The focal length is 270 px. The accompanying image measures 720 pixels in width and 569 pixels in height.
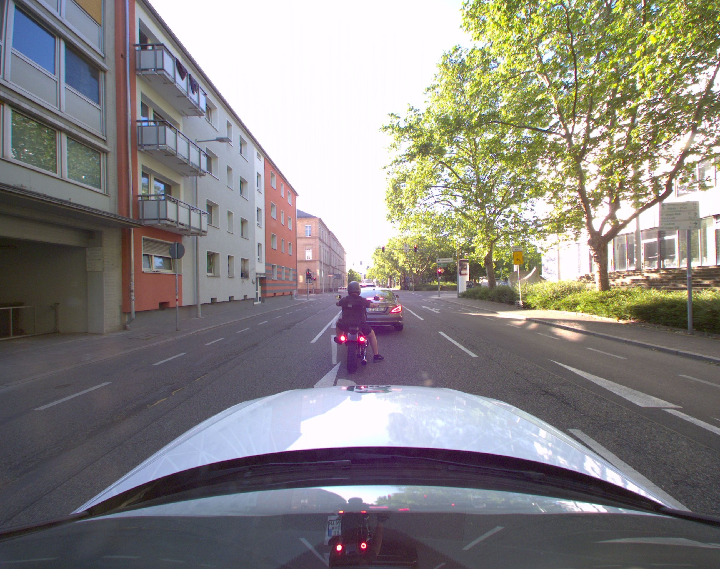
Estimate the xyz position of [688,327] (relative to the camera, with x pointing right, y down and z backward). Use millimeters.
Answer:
(8684, 1187, -7224)

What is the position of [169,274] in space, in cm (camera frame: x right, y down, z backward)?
(-836, -36, -1149)

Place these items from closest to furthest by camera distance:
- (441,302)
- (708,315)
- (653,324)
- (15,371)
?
(15,371)
(708,315)
(653,324)
(441,302)

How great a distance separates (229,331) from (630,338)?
40.3 ft

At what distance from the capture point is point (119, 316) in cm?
937

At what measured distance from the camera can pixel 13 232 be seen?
703 centimetres

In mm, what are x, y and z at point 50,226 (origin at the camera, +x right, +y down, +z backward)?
(-9192, -1632, -7874)

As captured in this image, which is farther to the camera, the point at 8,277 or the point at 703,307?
the point at 8,277

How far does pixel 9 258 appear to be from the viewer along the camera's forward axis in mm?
9129

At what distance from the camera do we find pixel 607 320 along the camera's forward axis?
31.9 ft

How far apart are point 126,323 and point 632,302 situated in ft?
57.6

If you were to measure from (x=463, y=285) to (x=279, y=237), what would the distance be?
21241 millimetres

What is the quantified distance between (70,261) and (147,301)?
2.45 m

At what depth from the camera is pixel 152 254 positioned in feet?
36.1

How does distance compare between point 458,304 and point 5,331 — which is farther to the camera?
point 458,304

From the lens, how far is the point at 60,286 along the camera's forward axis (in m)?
9.08

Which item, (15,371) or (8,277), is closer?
(15,371)

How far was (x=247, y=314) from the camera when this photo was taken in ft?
48.6

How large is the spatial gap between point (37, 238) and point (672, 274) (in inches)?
1073

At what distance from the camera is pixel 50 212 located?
23.8 ft

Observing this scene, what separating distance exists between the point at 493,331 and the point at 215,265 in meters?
14.6

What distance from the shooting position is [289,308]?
19.0 m

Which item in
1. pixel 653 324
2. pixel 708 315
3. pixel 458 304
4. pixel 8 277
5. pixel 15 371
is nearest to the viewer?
pixel 15 371
